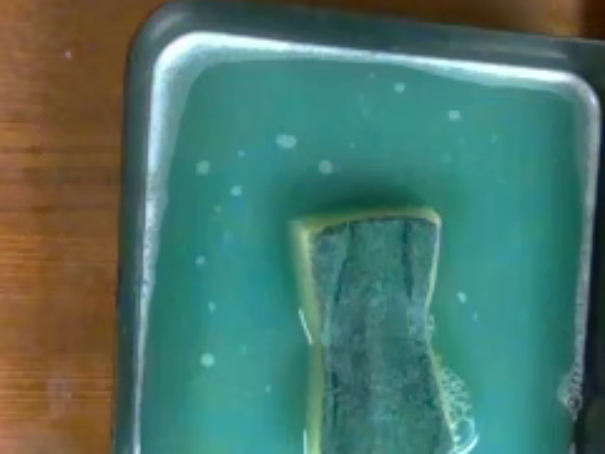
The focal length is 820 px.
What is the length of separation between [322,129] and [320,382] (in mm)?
95

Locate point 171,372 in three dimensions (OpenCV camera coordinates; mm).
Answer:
(-47, 53, 305)

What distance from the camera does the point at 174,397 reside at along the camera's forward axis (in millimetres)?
305

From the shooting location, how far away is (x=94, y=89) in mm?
305

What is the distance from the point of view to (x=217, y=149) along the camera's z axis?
304 millimetres

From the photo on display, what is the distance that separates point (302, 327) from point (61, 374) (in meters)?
0.089

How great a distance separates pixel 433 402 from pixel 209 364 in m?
0.086

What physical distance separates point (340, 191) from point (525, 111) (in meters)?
0.082

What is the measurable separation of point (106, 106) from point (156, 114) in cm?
2.0

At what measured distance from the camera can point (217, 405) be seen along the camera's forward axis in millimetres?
308

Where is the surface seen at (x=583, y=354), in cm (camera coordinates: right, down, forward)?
(11.5, 5.2, 32.1)

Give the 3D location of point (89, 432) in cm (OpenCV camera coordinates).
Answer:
(-7.7, 7.6, 30.8)

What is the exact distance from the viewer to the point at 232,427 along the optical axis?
0.309m

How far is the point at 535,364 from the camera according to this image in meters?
0.322

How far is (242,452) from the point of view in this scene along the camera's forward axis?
309 millimetres

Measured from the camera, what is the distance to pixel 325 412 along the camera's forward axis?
0.997ft

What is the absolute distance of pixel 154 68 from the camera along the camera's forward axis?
0.973 feet

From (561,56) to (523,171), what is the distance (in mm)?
47
